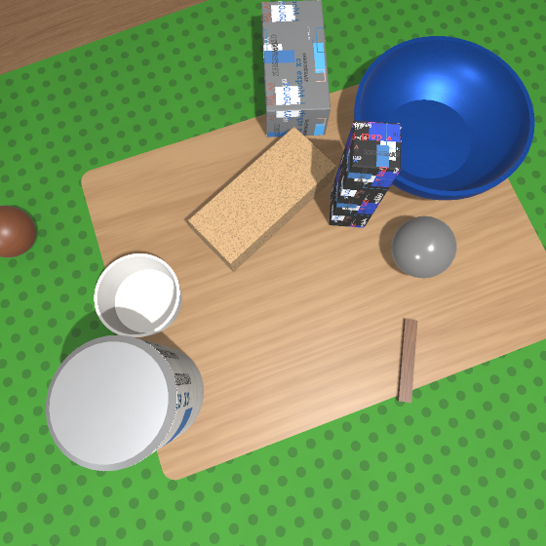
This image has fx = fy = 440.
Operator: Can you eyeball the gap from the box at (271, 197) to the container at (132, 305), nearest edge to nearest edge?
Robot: 3.6 cm.
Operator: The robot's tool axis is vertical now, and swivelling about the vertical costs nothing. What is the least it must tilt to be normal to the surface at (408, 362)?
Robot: 0°.
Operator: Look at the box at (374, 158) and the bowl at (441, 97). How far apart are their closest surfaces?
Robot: 0.6 cm.
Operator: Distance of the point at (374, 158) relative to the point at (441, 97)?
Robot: 18.5 cm.
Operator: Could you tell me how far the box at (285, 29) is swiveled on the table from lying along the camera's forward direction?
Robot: 3°.
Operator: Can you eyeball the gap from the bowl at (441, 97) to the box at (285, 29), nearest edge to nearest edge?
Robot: 2.0 cm.
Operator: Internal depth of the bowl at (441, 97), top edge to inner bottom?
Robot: 4.1 cm.
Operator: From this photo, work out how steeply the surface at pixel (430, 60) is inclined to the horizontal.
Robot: 59°.
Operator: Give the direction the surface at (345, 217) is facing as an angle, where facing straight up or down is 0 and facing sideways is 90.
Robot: 90°.
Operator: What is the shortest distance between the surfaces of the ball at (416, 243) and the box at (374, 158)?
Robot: 2.4 cm.
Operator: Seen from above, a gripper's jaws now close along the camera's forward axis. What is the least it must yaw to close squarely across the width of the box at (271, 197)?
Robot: 44°.
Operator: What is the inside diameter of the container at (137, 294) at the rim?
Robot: 6.1 cm.
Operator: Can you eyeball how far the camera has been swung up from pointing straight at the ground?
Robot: 13°.
